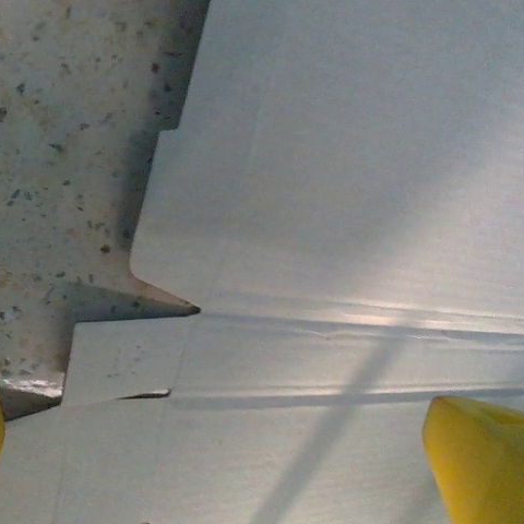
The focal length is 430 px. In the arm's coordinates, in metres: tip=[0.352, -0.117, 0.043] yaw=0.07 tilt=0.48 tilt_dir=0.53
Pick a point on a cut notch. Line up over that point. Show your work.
Cut notch: at (166, 309)
Spot straight below the gripper: (162, 353)
Offset right in the picture ≈ 0.001 m
Offset up in the picture ≈ 0.014 m
Picture right, in the arm's axes = (cos(yaw), sin(yaw)) = (cos(0.07), sin(0.07)) = (0.998, 0.070)
Picture up, in the arm's axes = (-sin(yaw), cos(yaw)) = (-0.070, 0.998)
Move = offset right × picture right + offset up × picture up = 0.001 × (0.998, 0.070) + 0.014 × (-0.070, 0.998) = (0.000, 0.014) m
Target = tip + move = (0.352, -0.117) + (0.000, 0.014) = (0.352, -0.103) m
Length of the move = √(0.000² + 0.014²) = 0.014 m
Lined up already (within 0.02 m)? 0.014 < 0.02, so yes
